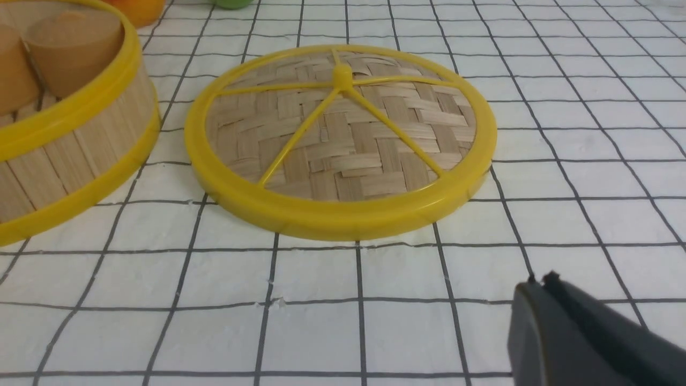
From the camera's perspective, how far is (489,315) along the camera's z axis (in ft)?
0.827

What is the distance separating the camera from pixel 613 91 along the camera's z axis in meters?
0.408

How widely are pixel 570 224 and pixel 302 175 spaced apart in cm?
16.7

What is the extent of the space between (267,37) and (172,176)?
21.5 cm

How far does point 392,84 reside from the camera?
0.358 m

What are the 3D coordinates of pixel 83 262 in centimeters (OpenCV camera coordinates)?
(-15.2, 3.4, 27.6)

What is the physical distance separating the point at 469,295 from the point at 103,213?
22.7 centimetres

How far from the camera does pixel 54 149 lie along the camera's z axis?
27.5cm

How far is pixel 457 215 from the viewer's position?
0.996 ft

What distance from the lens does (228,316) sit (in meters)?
0.251

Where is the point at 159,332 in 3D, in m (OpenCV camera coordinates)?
(-0.097, 0.065, 0.243)

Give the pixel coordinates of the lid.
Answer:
(343, 145)

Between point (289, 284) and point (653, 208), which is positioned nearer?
point (289, 284)

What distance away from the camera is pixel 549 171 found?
1.100 ft

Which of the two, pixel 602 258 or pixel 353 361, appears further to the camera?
pixel 602 258

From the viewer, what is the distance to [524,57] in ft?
1.486

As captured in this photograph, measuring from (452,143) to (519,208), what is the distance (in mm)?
60
